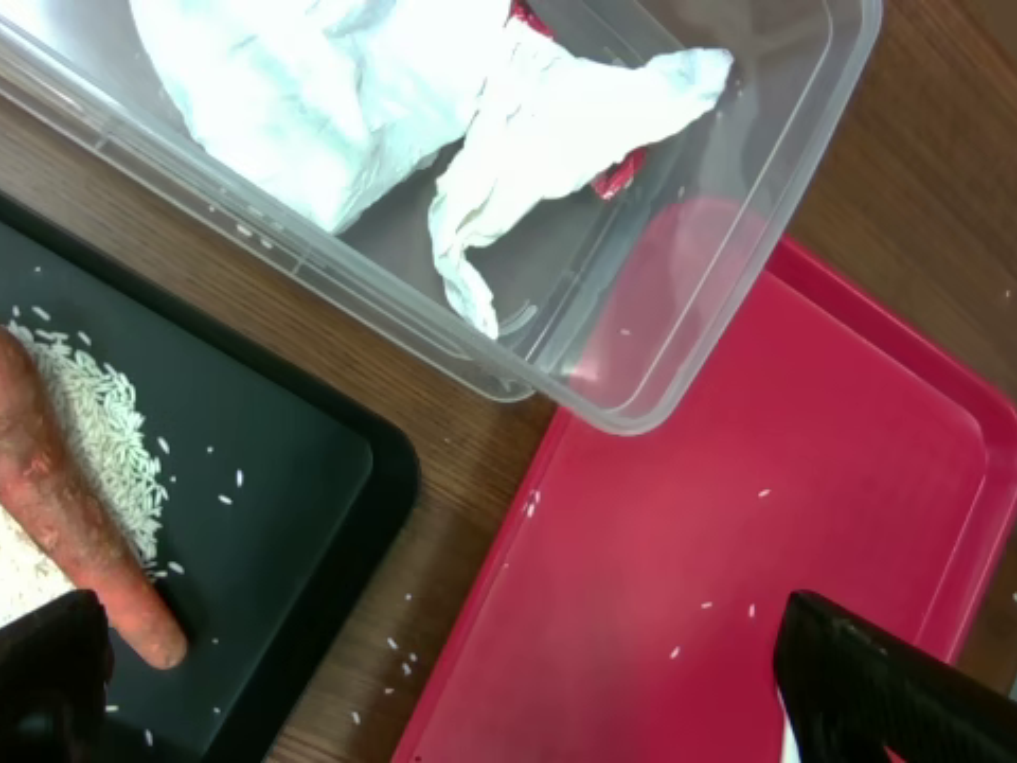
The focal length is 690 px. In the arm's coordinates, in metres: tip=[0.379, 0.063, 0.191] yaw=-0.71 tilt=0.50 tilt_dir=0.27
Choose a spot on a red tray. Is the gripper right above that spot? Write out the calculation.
Red tray: at (825, 477)
Spot straight below the gripper: (302, 441)
Offset right in the picture ≈ 0.279 m
Offset up in the picture ≈ -0.027 m
Picture right, in the arm's axes = (cos(yaw), sin(yaw)) = (cos(-0.71), sin(-0.71)) = (0.758, -0.652)
Picture up, in the arm's axes = (-sin(yaw), cos(yaw)) = (0.652, 0.758)
Move = offset right * picture right + offset up * picture up = 0.279 * (0.758, -0.652) + (-0.027) * (0.652, 0.758) = (0.194, -0.202) m
Target = tip + move = (0.379, 0.063) + (0.194, -0.202) = (0.573, -0.139) m
Distance to move = sqrt(0.194^2 + (-0.202)^2) = 0.280 m
Lined up (within 0.02 m)? 0.280 >= 0.02, so no
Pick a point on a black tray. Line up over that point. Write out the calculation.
Black tray: at (280, 552)
Spot straight below the gripper: (302, 441)
Offset right in the picture ≈ -0.009 m
Offset up in the picture ≈ -0.047 m
Picture right, in the arm's axes = (cos(yaw), sin(yaw)) = (cos(-0.71), sin(-0.71)) = (0.758, -0.652)
Picture up, in the arm's axes = (-sin(yaw), cos(yaw)) = (0.652, 0.758)
Move = offset right * picture right + offset up * picture up = -0.009 * (0.758, -0.652) + (-0.047) * (0.652, 0.758) = (-0.037, -0.030) m
Target = tip + move = (0.379, 0.063) + (-0.037, -0.030) = (0.342, 0.033) m
Distance to move = sqrt((-0.037)^2 + (-0.030)^2) = 0.048 m
Lined up to begin with (within 0.02 m)? 0.048 >= 0.02, so no
